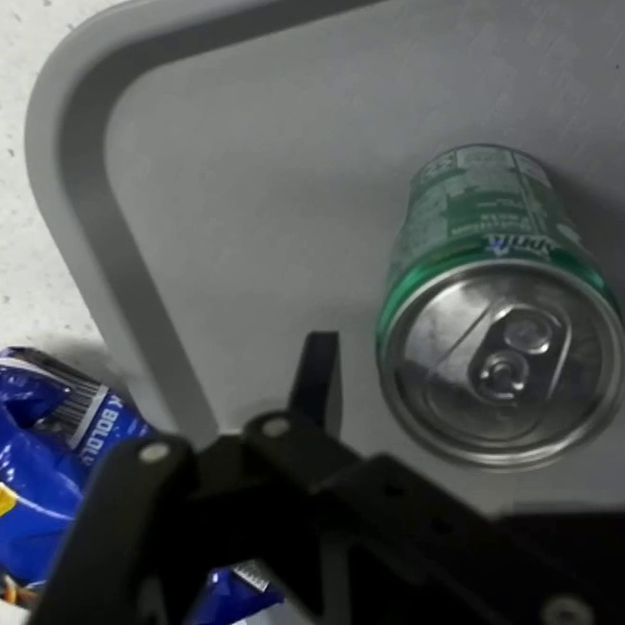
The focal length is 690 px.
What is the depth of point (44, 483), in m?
0.242
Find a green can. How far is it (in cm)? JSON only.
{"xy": [501, 331], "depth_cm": 14.6}
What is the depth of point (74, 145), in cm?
23.2
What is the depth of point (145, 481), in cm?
9.9
